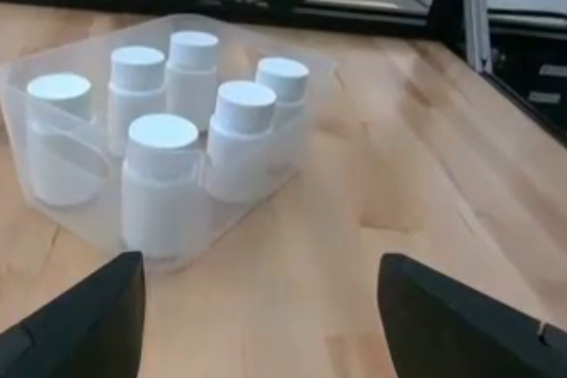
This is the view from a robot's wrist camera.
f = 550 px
Prompt: Would you mind estimating how wide the round cap at [135, 58] is?
[a] 4.6in
[b] 2.5in
[c] 1.3in
Response: [c] 1.3in

Prompt: How far away from the viewer does the round cap at [135, 58] sit?
[a] 21.8in
[b] 33.1in
[c] 14.3in
Response: [c] 14.3in

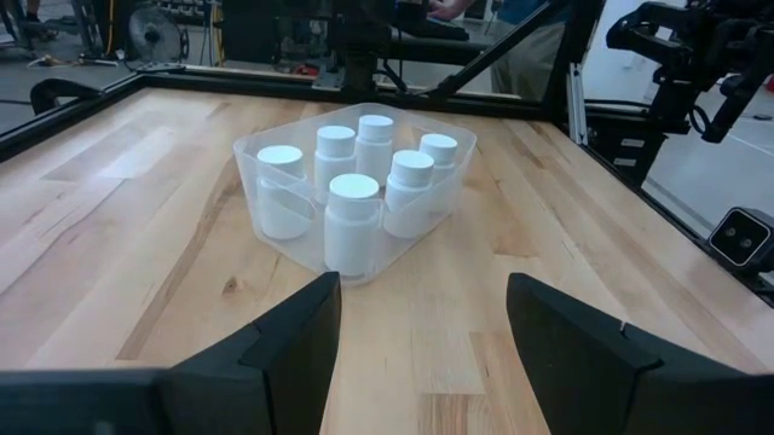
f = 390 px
Prompt: How far away from the viewer does the round cap at [413, 162] sit?
[a] 33.4in
[b] 13.0in
[c] 20.8in
Response: [b] 13.0in

